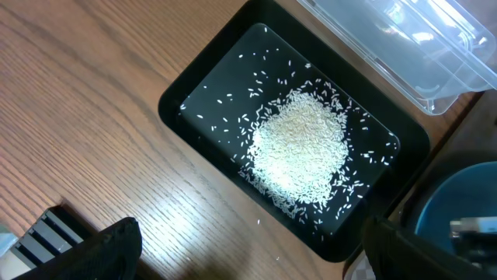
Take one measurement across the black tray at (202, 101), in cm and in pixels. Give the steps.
Physical size ≈ 28.2 cm
Edges: (204, 48), (387, 206)
Size in pixels = √((387 − 204)² + (206 − 48)²) = 242 px
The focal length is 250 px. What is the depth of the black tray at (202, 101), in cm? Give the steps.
Depth = focal length × physical size ÷ size in pixels = 250 × 28.2 ÷ 242 = 29.1 cm
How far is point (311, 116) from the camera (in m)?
0.315
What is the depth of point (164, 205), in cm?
30.4
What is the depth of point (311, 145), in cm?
31.3
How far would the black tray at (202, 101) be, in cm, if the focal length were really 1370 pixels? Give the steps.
Depth = focal length × physical size ÷ size in pixels = 1370 × 28.2 ÷ 242 = 159.6 cm
